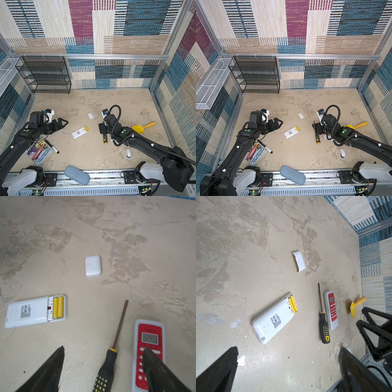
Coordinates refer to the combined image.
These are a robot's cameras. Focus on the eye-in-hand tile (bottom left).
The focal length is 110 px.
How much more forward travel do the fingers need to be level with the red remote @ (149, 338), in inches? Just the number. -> 3.1
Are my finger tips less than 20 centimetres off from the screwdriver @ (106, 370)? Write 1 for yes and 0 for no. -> 1
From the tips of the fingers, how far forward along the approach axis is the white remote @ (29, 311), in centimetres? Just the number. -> 13.4
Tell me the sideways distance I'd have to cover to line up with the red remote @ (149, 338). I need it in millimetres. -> 84 to the right
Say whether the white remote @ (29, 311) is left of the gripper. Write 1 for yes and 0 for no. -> 1
